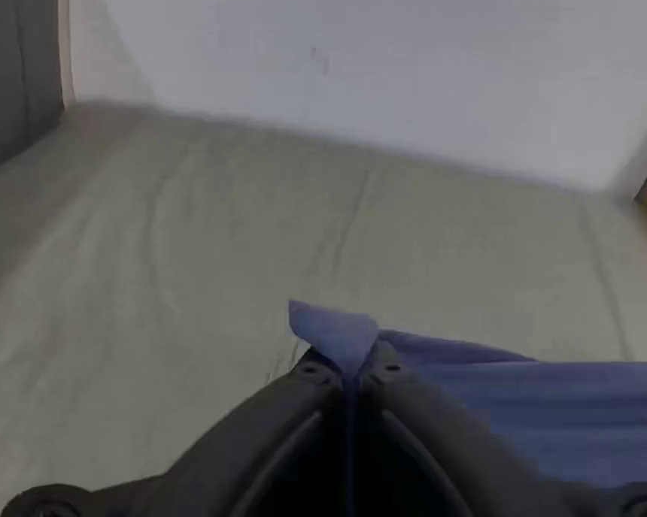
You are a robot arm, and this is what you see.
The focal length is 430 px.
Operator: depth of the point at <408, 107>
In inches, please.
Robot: Its depth is about 34.4 inches.
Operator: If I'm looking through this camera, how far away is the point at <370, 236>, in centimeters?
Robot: 68.9 centimeters, roughly.
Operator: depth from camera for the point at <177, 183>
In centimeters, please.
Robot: Its depth is about 70.4 centimeters.
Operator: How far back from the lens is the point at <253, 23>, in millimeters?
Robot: Looks like 771 millimeters.
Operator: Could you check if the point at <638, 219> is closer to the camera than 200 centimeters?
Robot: yep
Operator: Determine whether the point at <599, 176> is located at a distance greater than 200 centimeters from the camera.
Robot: nope
